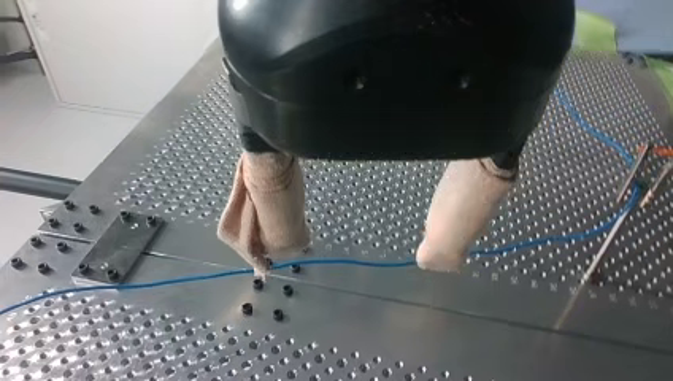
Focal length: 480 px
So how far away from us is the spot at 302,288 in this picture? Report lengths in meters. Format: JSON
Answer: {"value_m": 0.485}
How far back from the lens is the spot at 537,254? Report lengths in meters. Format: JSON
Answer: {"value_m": 0.538}
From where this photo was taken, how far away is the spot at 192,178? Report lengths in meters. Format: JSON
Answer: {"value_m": 0.604}
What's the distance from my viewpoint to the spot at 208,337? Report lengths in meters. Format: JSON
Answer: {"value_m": 0.439}
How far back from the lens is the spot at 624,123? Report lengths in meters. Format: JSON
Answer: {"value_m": 0.764}
